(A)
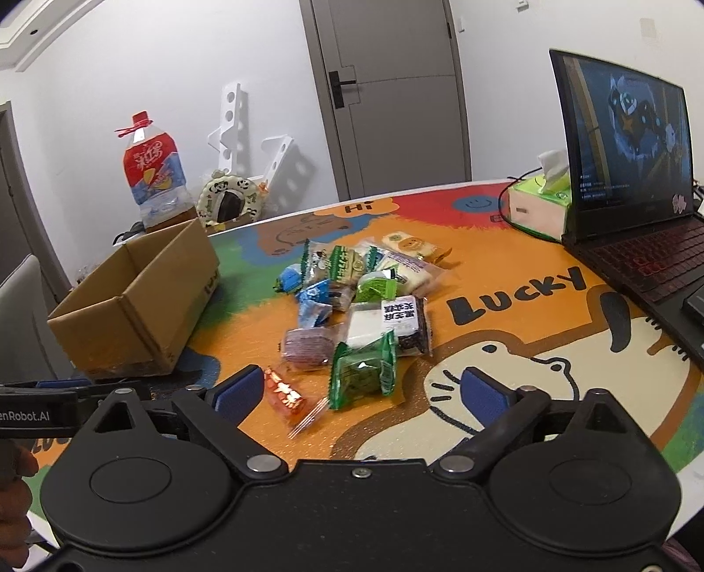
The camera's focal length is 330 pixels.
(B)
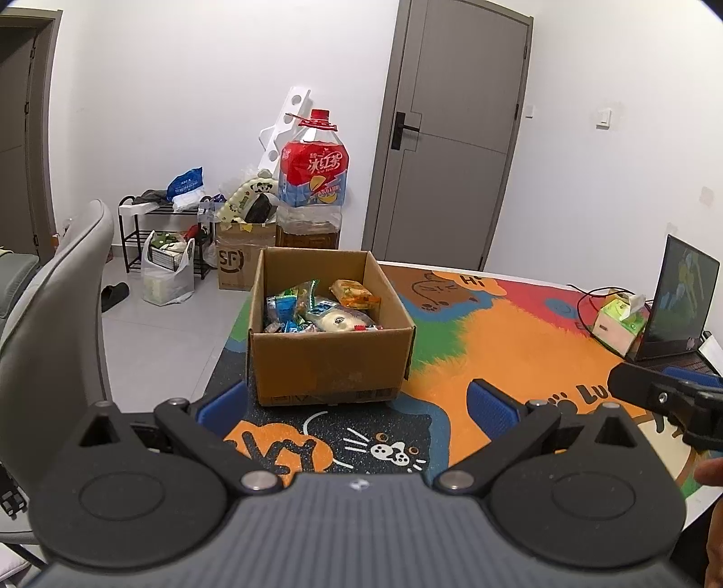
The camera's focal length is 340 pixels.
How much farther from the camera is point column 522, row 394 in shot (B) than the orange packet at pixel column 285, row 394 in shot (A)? 16.8cm.
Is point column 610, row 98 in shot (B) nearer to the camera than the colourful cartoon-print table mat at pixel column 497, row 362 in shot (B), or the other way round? The colourful cartoon-print table mat at pixel column 497, row 362 in shot (B).
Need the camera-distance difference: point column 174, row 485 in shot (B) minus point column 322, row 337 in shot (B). -23.9cm.
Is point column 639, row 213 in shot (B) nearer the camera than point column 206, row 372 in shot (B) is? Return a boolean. True
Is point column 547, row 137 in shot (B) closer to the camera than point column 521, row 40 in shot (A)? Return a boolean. False
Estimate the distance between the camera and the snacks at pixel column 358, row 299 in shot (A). 30.6cm.
